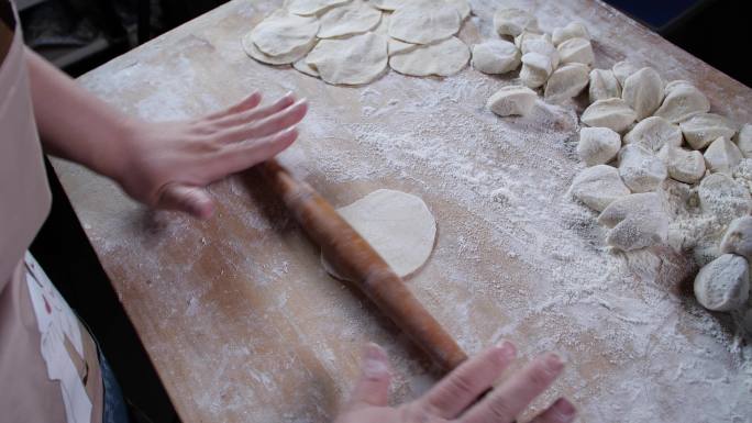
Prompt: Do you think point 484,3 or the wooden rolling pin is closer to the camera?
Response: The wooden rolling pin.

Prompt: Looking at this photo, what's the depth of point 119,213? (in cm)
Response: About 68.1cm.

Prompt: The flattened dough disc at 393,229 — depth? (in cm)
Response: About 67.7cm.

Prompt: distance camera point 298,253
(in cm)
Response: About 66.4cm.

Prompt: Distance of point 696,164 from the lens? (in cm)
Response: About 70.7cm.

Prompt: What is the true 3D distance from the flattened dough disc at 393,229 to the wooden rolling pin at 363,265? (in cm)
Response: About 7.5cm.

Prompt: How distant is point 696,164 from point 119,213? (in cm)
Response: About 53.1cm.

